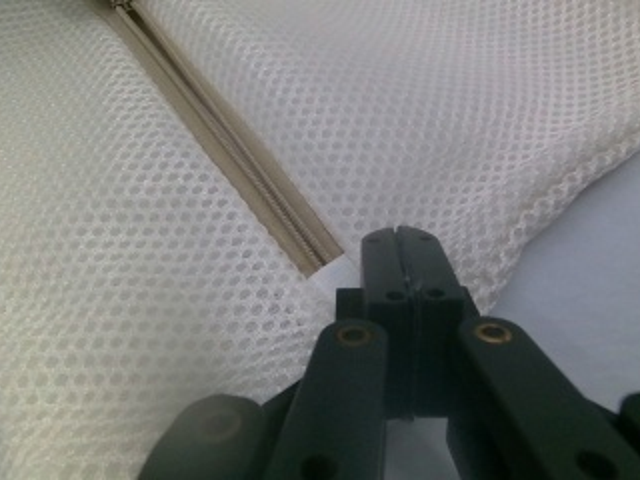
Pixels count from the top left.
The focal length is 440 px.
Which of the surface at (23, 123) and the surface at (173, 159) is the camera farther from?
the surface at (23, 123)
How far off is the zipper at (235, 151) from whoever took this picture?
approx. 0.125 meters
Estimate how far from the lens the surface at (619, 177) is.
approx. 0.114 meters
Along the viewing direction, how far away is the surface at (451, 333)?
approx. 0.071 meters
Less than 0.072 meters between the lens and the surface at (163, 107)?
no
